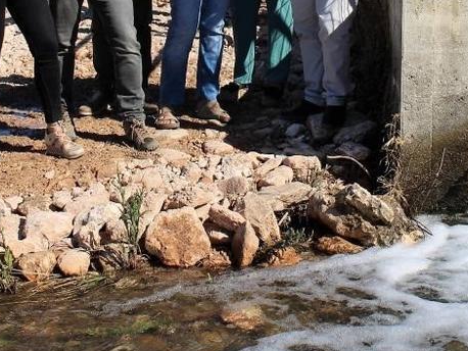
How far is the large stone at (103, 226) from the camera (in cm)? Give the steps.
Edges: (72, 229), (126, 229)
Actual size ≈ 25.4 cm
Size in the image = 126 - 72 = 54 px
Focal length ≈ 1180 px
Depth = focal length * actual size / size in the image = 1180 * 25.4 / 54 = 555.0 cm
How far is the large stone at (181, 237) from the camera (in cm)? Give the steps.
Edges: (143, 238), (209, 238)
Actual size ≈ 31.0 cm
Size in the image = 209 - 143 = 66 px
Depth = focal length * actual size / size in the image = 1180 * 31.0 / 66 = 554.2 cm
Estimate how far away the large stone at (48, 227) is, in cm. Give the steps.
Edges: (22, 227), (73, 227)
Actual size ≈ 23.9 cm
Size in the image = 73 - 22 = 51 px
Depth = focal length * actual size / size in the image = 1180 * 23.9 / 51 = 553.0 cm
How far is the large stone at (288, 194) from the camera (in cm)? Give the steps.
Edges: (261, 195), (311, 186)
Actual size ≈ 25.6 cm
Size in the image = sqrt((311 - 261)^2 + (195 - 186)^2) = 51 px
Depth = focal length * actual size / size in the image = 1180 * 25.6 / 51 = 592.3 cm
